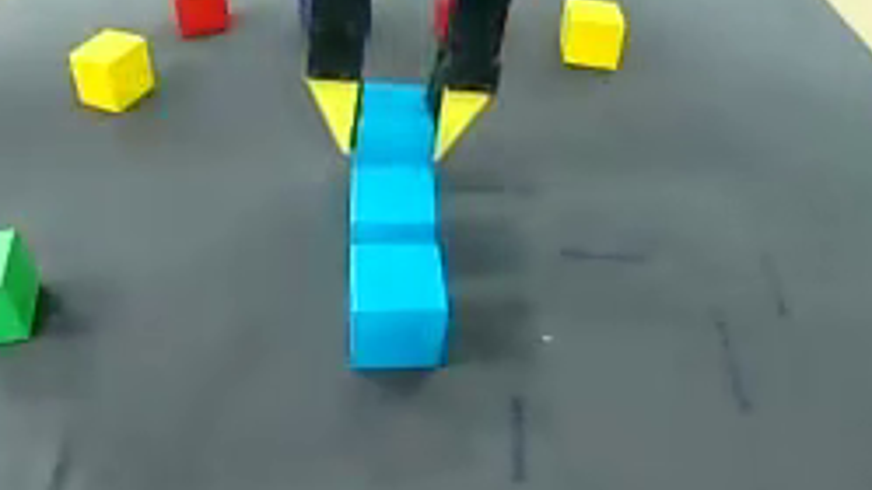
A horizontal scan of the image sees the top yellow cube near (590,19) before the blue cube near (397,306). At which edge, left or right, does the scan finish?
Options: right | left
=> left
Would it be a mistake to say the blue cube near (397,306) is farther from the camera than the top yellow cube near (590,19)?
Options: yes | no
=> yes
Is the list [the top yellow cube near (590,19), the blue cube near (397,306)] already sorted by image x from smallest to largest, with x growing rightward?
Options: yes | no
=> no
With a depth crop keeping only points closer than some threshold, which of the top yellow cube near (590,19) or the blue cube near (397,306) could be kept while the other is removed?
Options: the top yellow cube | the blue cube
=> the blue cube
